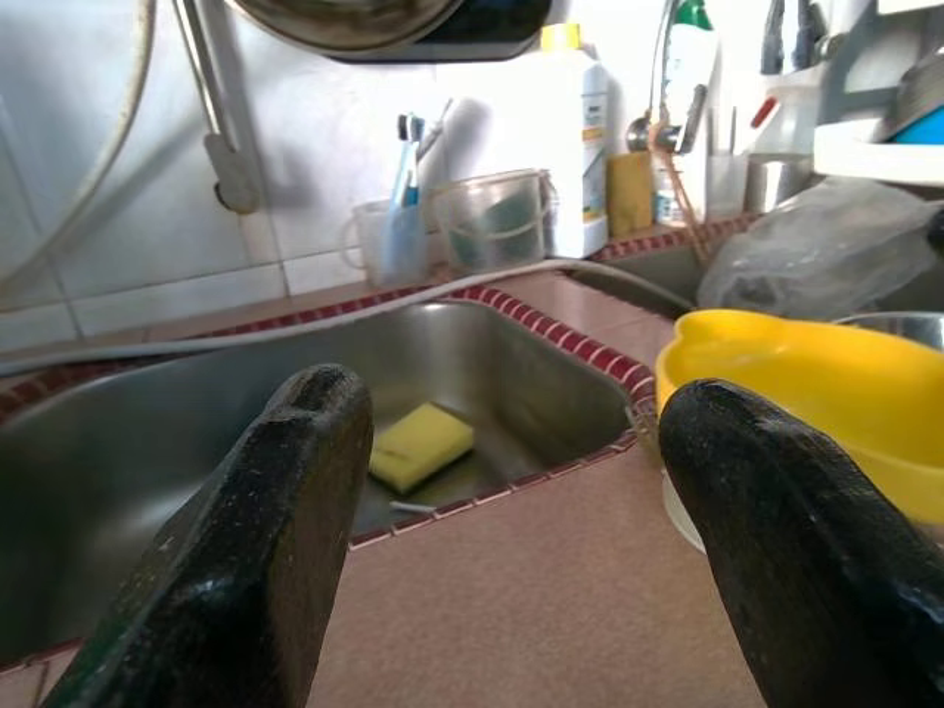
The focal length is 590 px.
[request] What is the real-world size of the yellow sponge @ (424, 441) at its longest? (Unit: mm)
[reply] roughly 94 mm
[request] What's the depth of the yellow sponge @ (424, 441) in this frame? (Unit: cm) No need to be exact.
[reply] roughly 55 cm
